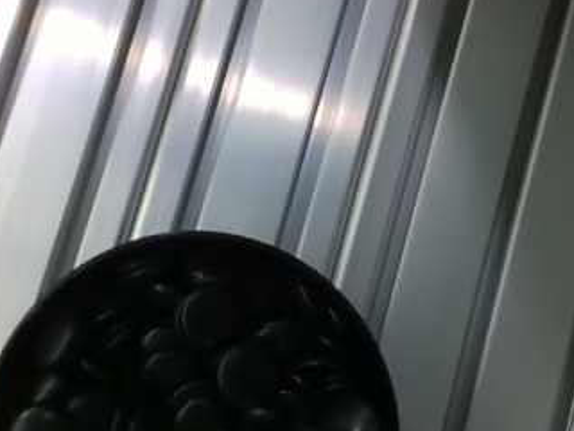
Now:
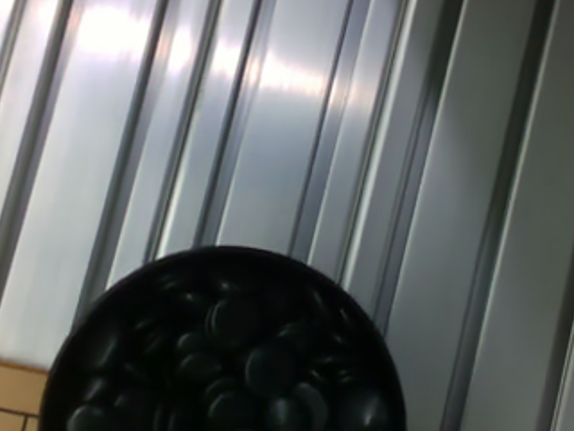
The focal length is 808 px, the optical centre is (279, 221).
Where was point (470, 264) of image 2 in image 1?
[475, 268]
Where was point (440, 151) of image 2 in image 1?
[444, 143]
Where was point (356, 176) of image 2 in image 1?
[351, 167]
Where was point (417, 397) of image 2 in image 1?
[412, 414]
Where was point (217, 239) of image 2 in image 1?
[194, 229]
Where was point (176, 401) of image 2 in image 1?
[140, 406]
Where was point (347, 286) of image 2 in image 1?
[338, 287]
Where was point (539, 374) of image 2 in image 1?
[549, 392]
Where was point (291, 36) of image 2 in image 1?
[285, 12]
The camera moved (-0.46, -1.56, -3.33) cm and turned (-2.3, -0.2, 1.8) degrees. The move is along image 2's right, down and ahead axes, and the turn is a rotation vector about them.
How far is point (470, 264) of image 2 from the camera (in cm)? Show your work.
Same point in image 1: (475, 268)
Lens distortion: small
Corrected for the turn = (475, 268) rotated by (2.3, 0.2, -1.8) degrees = (479, 229)
Disparity in y = 229 - 264 = -35 px
Pixels from centre = 229 - 221 = 8 px
Depth = (focal length × move down - pixels from centre × move ahead) / disparity = (808 × (-1.56) - 8 × (-3.33)) / (-35) = (-1260.48 - (-26.64)) / (-35) = -1233.84 / (-35) = 35.3 cm
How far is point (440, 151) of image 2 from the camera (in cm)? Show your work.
Same point in image 1: (444, 143)
Lens distortion: small
Corrected for the turn = (444, 143) rotated by (2.3, 0.2, -1.8) degrees = (445, 105)
Disparity in y = 105 - 151 = -46 px
Pixels from centre = 105 - 221 = -116 px
Depth = (focal length × move down - pixels from centre × move ahead) / disparity = (808 × (-1.56) - (-116) × (-3.33)) / (-46) = (-1260.48 - 386.28) / (-46) = -1646.76 / (-46) = 35.8 cm
